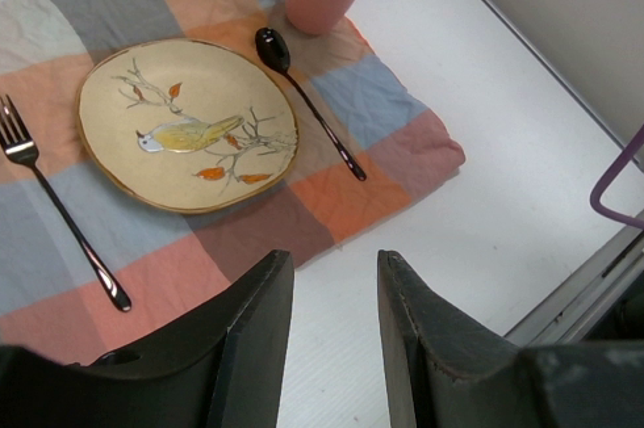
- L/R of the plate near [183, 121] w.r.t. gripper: left
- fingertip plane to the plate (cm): 28.8
